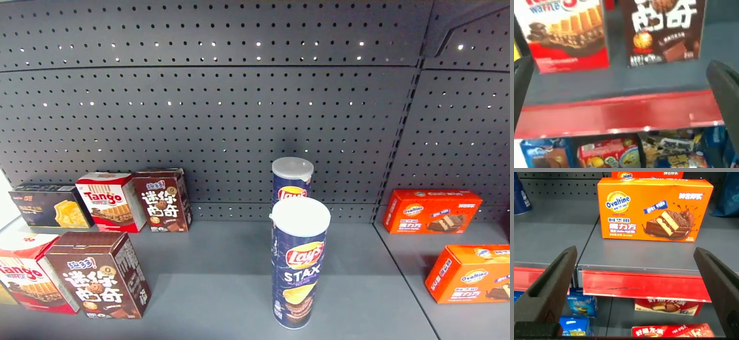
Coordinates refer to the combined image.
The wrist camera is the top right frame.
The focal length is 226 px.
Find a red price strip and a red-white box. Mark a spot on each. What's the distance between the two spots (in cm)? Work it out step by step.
Red price strip: at (609, 113), depth ~ 26.2 cm
Red-white box: at (562, 11), depth ~ 25.4 cm
Gap across the image ~ 12.8 cm
Depth gap = 26.2 - 25.4 = 0.8 cm
Distance = sqrt(gap across the image**2 + depth gap**2) = sqrt(12.8**2 + 0.8**2) = 12.8 cm
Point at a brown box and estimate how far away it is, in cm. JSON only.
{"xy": [664, 8], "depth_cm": 24.4}
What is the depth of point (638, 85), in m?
0.268
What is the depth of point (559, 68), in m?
0.307
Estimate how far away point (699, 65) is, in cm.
28.2
